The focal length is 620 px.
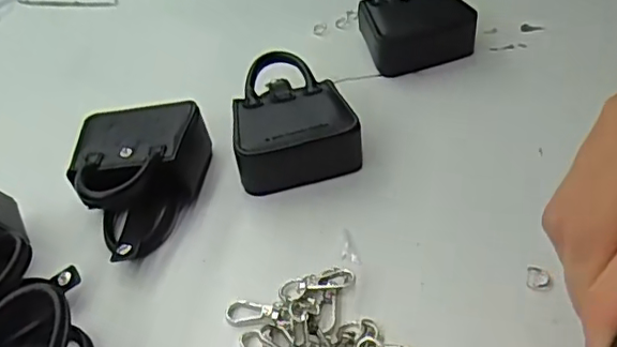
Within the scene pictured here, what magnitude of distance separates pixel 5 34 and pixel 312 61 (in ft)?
0.993

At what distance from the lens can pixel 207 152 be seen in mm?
404

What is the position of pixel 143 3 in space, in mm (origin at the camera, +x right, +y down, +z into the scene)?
(-163, -167, 612)

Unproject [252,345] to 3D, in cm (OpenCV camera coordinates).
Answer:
(-2.7, 8.3, 30.2)

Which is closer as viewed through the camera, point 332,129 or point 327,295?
point 327,295

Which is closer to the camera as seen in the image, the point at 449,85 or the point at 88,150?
the point at 88,150

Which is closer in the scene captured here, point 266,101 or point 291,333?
point 291,333

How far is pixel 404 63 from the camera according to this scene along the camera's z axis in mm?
455

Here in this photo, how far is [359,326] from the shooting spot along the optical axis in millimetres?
303

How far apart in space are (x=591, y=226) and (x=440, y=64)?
30.0 cm

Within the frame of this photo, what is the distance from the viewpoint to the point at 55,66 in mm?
606

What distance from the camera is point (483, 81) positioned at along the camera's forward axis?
46.3 centimetres

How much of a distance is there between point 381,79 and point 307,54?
8.5cm

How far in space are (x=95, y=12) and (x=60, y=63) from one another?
2.40 inches

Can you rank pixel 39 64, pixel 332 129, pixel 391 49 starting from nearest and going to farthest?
pixel 332 129, pixel 391 49, pixel 39 64

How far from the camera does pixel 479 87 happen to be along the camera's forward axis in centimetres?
46.0

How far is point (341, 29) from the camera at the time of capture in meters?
0.517

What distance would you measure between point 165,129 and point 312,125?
9.0 centimetres

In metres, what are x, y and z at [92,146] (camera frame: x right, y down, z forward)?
(-0.132, -0.017, 0.381)

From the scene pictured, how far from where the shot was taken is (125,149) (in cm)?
37.0

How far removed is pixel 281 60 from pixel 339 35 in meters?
0.091

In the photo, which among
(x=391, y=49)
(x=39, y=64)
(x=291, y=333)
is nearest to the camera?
(x=291, y=333)

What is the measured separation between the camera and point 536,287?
312 millimetres
